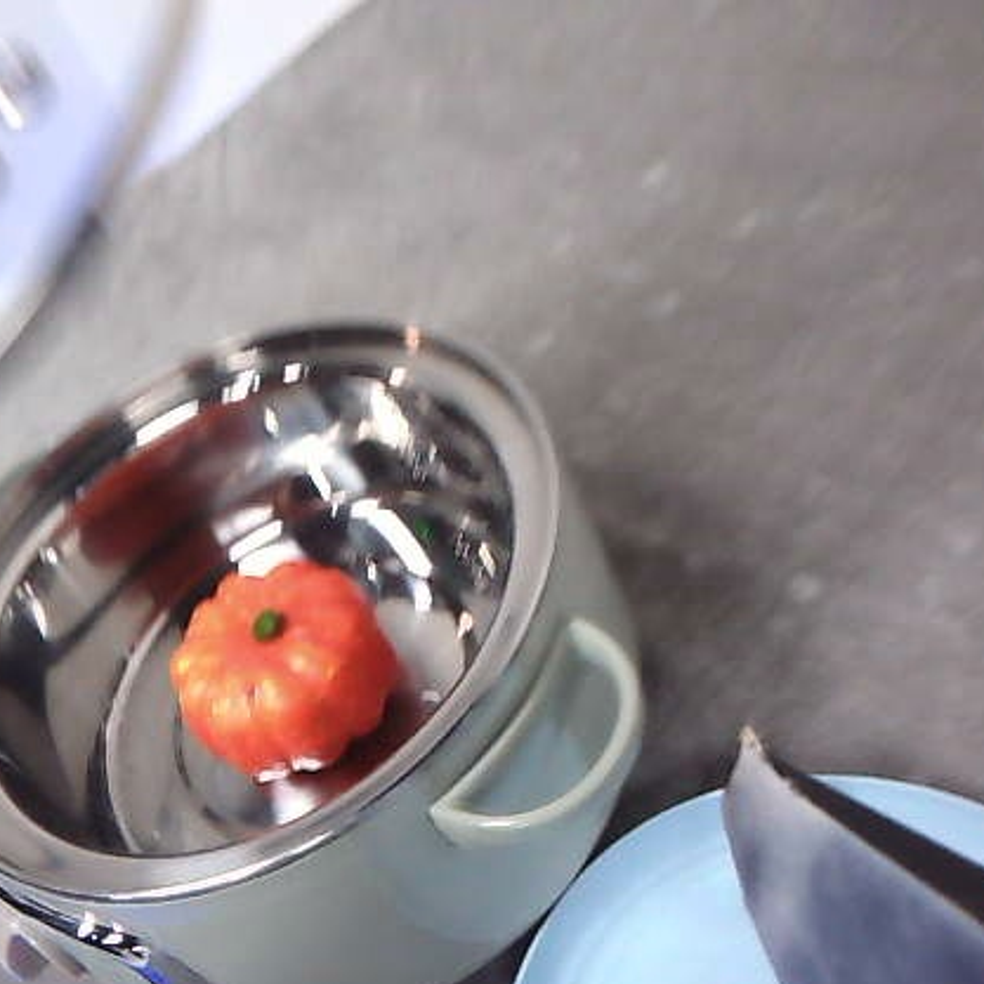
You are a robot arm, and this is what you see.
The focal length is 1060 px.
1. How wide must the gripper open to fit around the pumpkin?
Somewhere near 0.078 m.
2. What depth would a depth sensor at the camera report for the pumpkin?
Roughly 0.364 m.
